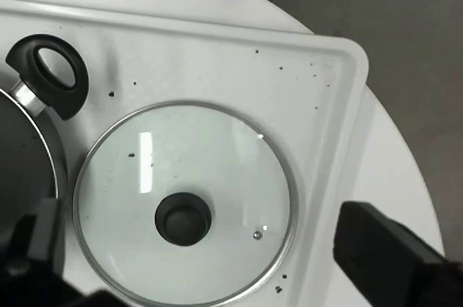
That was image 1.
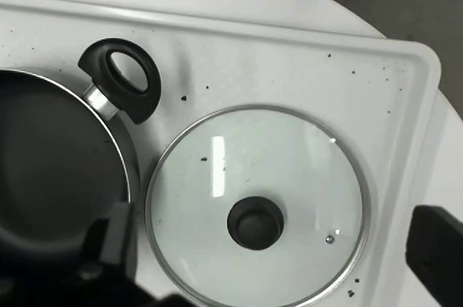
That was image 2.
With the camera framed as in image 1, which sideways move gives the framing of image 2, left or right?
left

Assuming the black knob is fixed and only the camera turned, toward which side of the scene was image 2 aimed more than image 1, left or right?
left

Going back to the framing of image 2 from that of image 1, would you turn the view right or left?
left

